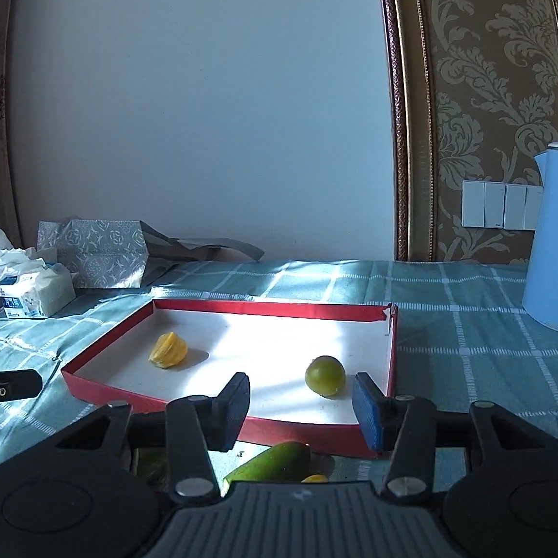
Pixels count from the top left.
Input: When the green tomato seen at (324,377) is moved to the grey bag seen at (109,254), does it go right or left in the photo?
(A) right (B) left
Output: B
Input: The grey bag seen at (109,254) is fixed in place. Closer to the camera or farther from it: which way does the green tomato seen at (324,377) have to go to reach it?
(A) closer (B) farther
Output: B
Input: Is the green tomato seen at (324,377) narrow enough for a parallel gripper with a 9cm stroke?
(A) Yes (B) No
Output: A
